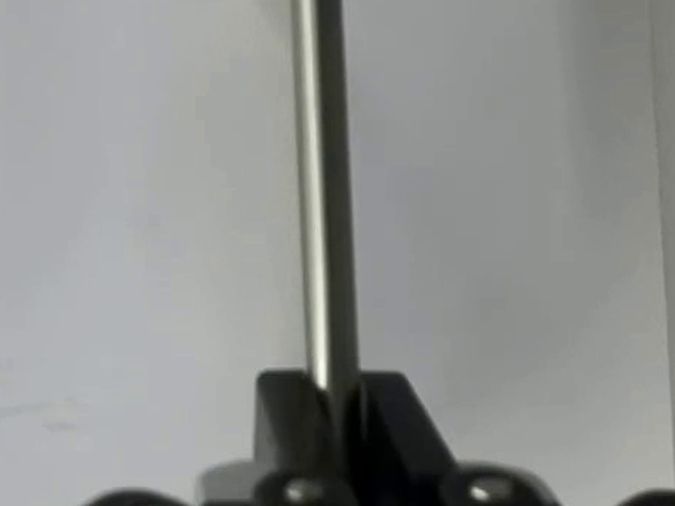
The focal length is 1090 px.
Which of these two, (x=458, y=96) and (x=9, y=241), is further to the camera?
(x=458, y=96)

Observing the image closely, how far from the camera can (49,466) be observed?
18.9 cm

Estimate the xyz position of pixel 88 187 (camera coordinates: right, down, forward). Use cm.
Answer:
(-4.6, -1.2, 19.8)

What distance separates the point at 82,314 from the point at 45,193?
0.023 meters

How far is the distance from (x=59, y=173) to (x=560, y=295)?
0.343 feet

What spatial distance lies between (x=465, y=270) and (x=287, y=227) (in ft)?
0.128

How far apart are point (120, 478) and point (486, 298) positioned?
0.082 m

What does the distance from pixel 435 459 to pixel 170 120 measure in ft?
0.308

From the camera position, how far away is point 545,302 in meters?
0.231

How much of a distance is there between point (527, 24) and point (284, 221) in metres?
0.067

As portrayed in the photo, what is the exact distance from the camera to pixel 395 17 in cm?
22.3

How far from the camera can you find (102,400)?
0.639 ft

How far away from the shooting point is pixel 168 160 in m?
0.205

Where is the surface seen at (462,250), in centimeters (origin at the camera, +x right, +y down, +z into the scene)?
(2.4, 0.0, 22.5)

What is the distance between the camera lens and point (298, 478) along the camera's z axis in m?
0.129

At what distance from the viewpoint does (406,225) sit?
8.68 inches

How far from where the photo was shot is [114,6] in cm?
20.2

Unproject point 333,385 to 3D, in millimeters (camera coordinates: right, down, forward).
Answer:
(-1, 21, 173)

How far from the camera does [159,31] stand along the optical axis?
206mm
